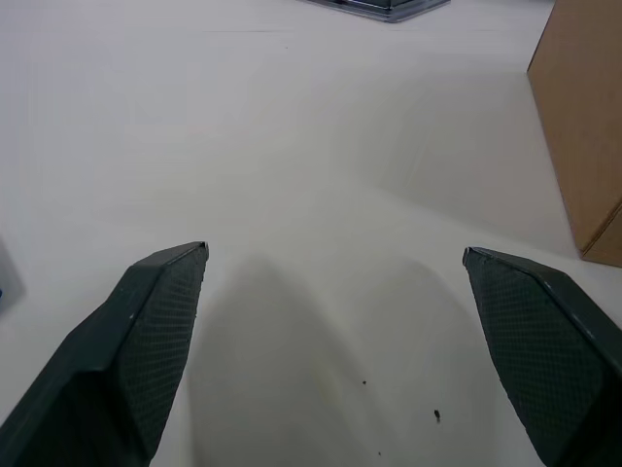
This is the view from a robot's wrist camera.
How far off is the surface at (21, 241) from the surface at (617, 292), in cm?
approx. 19.2 centimetres

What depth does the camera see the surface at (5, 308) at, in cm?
approx. 10.8 centimetres

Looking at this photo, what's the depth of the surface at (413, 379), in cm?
approx. 9.5 centimetres

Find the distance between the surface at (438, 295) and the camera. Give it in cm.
approx. 11.1 centimetres

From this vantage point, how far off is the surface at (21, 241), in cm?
approx. 12.7 centimetres

